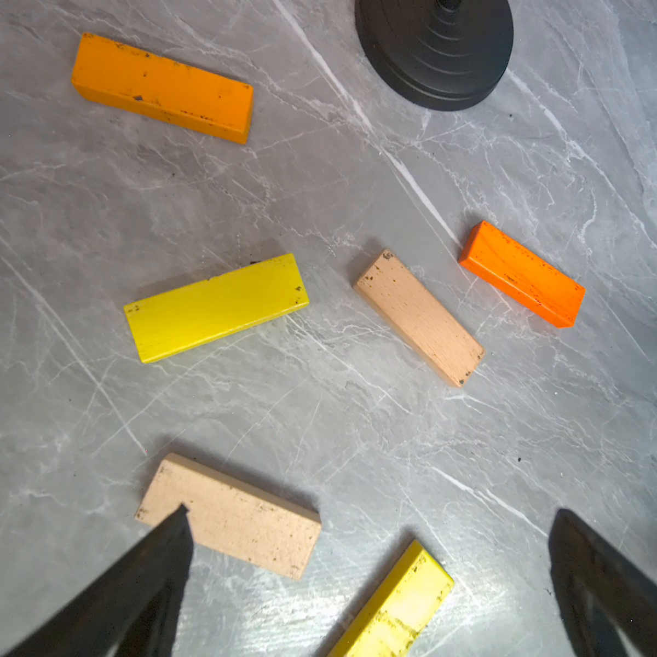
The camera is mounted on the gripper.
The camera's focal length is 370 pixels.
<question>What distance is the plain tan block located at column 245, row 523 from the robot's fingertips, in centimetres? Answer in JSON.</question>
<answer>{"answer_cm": 12.5}</answer>
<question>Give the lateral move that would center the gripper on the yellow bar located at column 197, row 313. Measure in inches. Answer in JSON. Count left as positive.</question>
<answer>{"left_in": 3.7}</answer>
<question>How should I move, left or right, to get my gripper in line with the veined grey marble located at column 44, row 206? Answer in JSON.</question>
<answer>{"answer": "left"}</answer>
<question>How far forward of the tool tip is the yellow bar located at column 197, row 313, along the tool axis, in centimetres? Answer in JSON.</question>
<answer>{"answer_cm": 11.2}</answer>
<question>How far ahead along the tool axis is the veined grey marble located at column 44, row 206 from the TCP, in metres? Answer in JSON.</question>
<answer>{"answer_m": 0.136}</answer>
